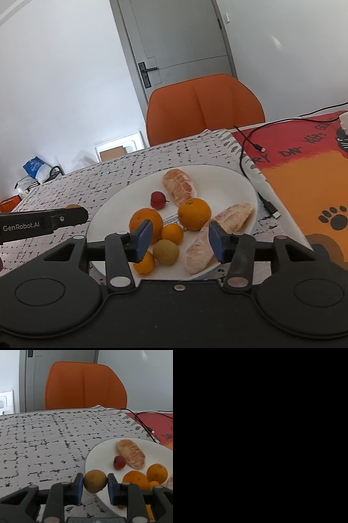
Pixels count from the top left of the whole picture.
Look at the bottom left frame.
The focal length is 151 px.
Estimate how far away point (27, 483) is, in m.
0.218
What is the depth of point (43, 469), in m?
0.250
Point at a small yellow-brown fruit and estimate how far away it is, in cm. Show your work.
Pixel: (95, 480)
Edges: (95, 469), (95, 493)
Size in pixels = 493 − 469 = 24 px
Real size ≈ 2.3 cm
Depth = focal length × real size / size in pixels = 151 × 2.3 / 24 = 14.5 cm
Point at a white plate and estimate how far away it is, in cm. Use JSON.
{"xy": [97, 453], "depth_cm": 26.2}
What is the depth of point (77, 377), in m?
0.728
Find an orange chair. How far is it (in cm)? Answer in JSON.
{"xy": [84, 387], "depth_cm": 77.4}
